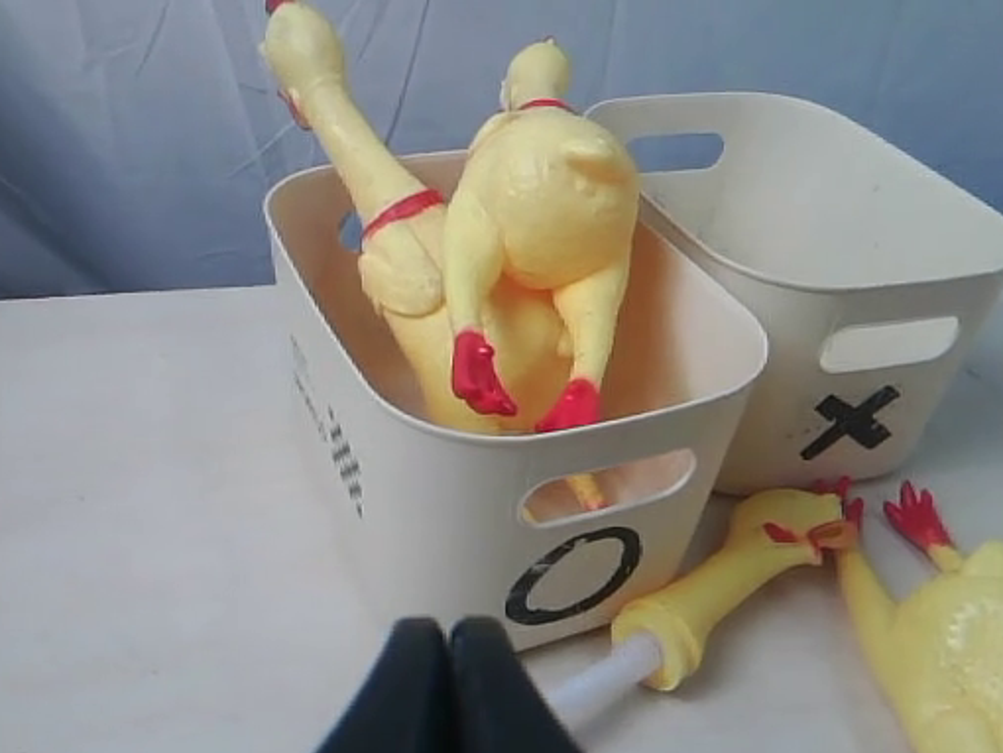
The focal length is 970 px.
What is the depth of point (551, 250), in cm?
42.6
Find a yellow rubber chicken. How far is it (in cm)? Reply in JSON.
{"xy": [545, 201], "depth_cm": 41.7}
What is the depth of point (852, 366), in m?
0.493
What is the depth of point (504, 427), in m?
0.439
